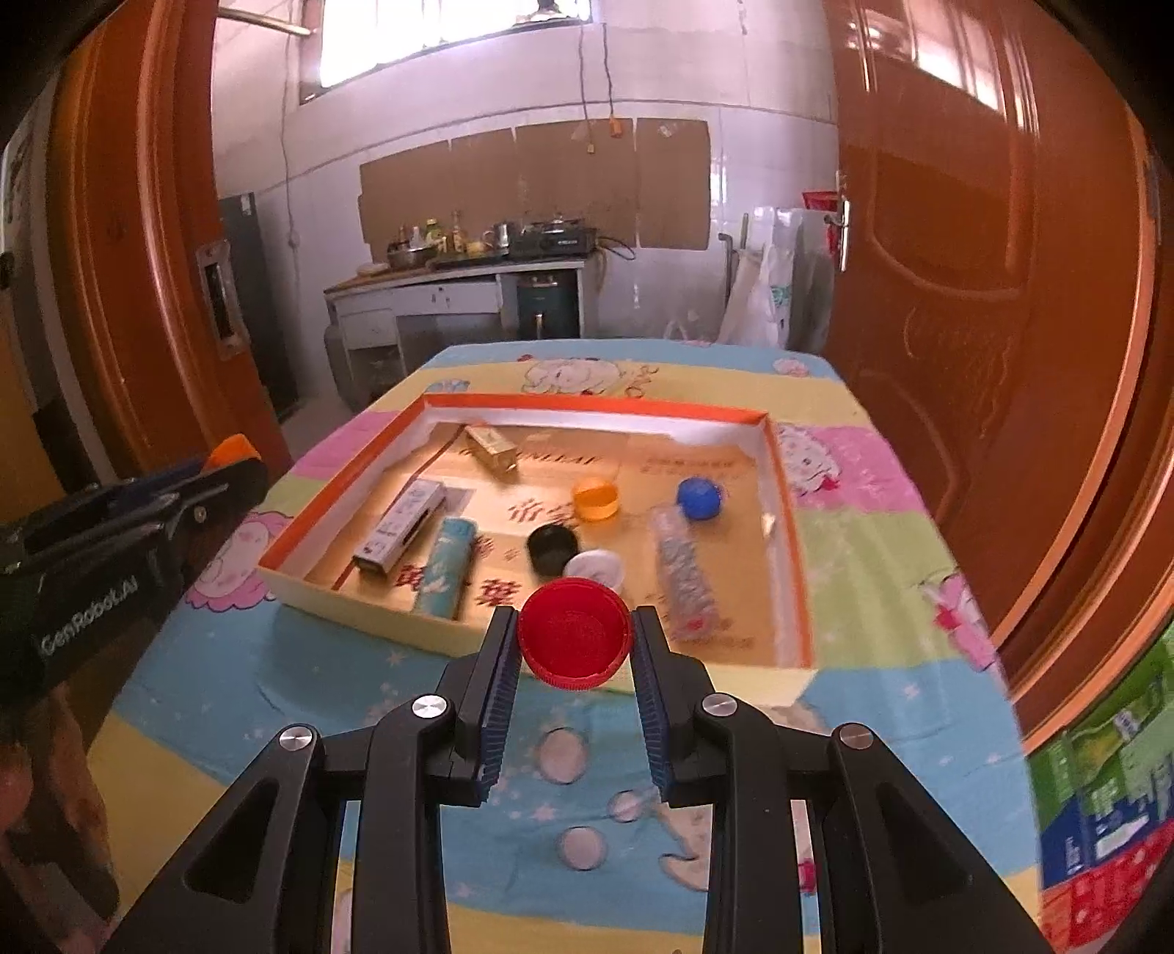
### I want to know how far the red cap is from the camera. Report lengths in inches. Round it. Spell it out.
Five inches

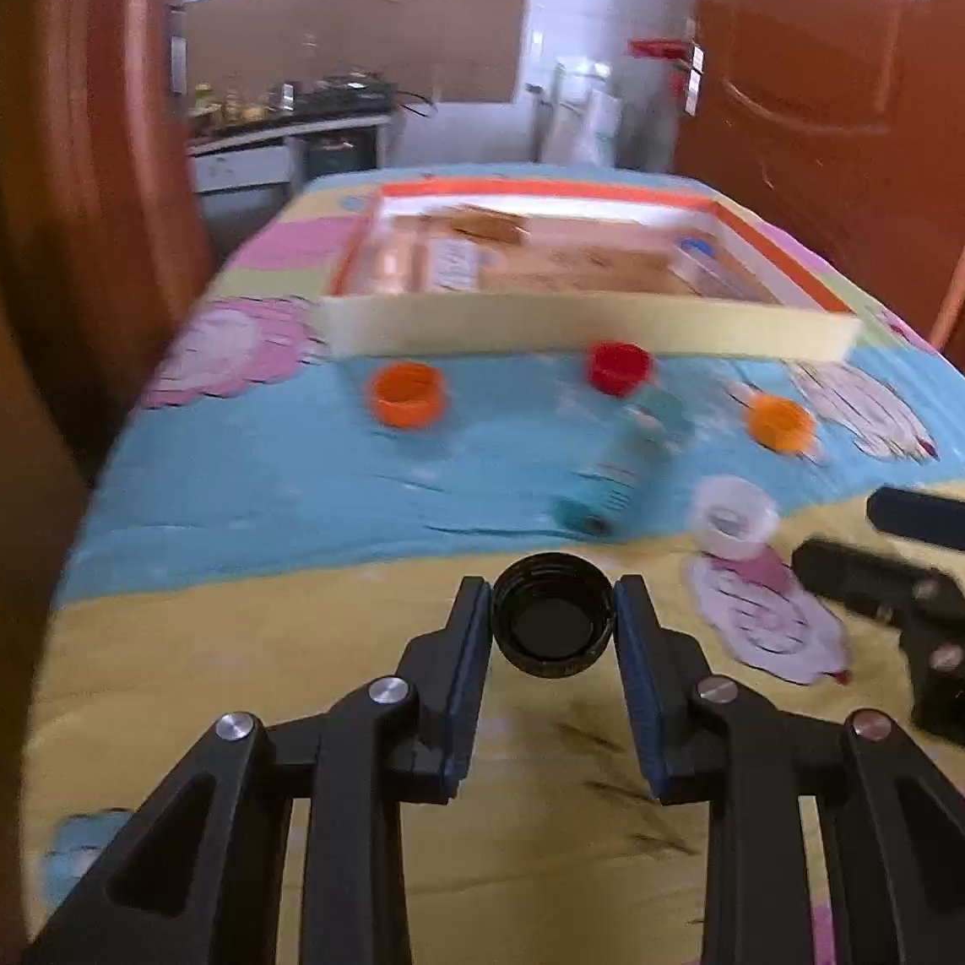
### I want to know how far the orange cap at (402, 391) is from the camera. Report lengths in inches. Round it. Spell it out.
Eight inches

